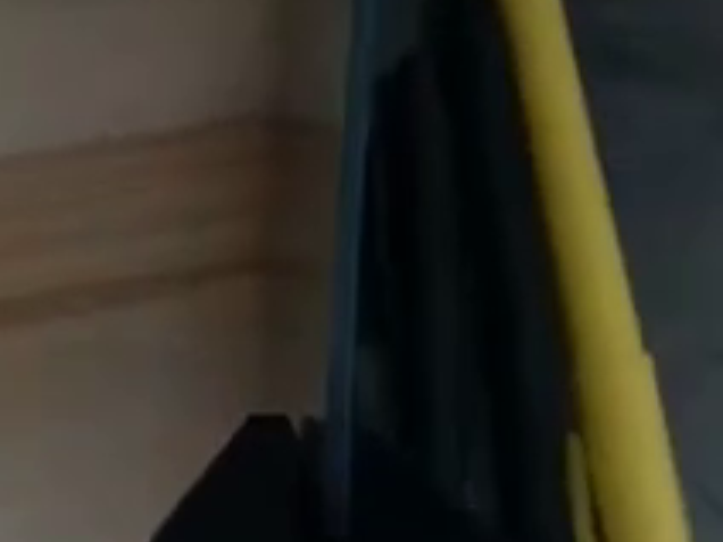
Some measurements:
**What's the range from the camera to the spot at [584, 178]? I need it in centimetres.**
Looks like 16 centimetres.

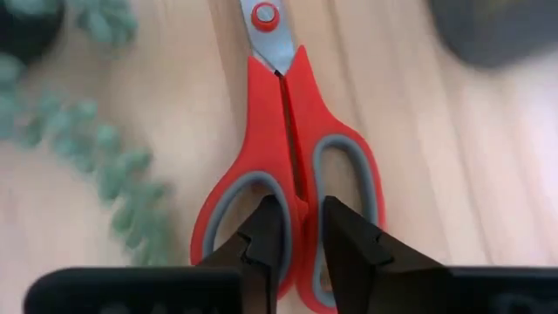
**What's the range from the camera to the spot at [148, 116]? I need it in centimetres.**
Looks like 12 centimetres.

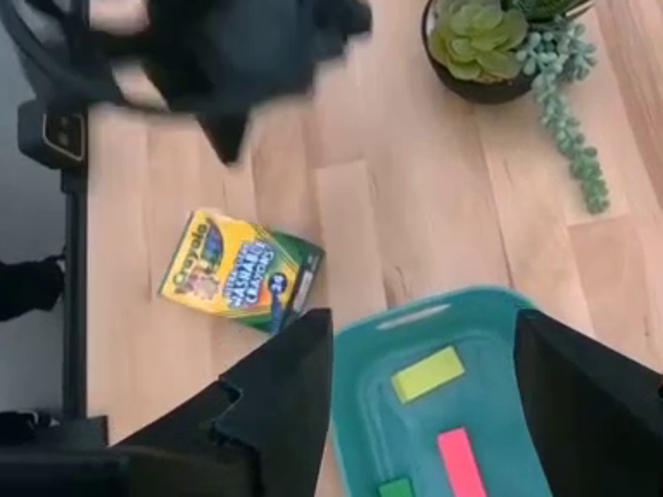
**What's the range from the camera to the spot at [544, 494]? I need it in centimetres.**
Looks like 35 centimetres.

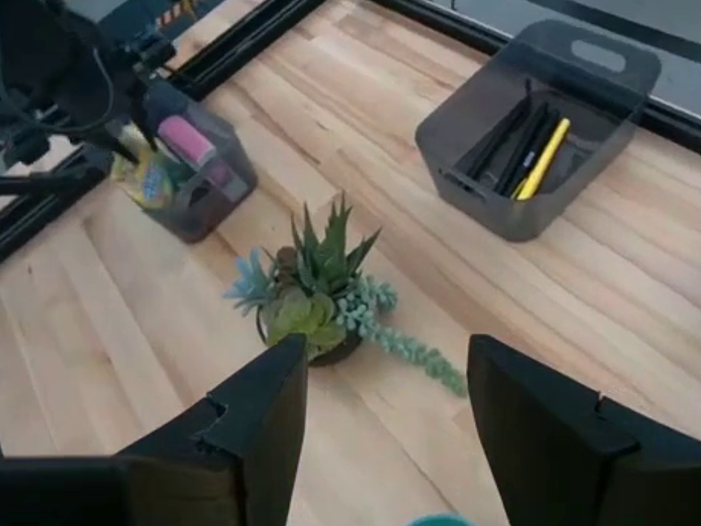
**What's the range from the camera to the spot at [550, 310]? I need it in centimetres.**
Looks like 44 centimetres.

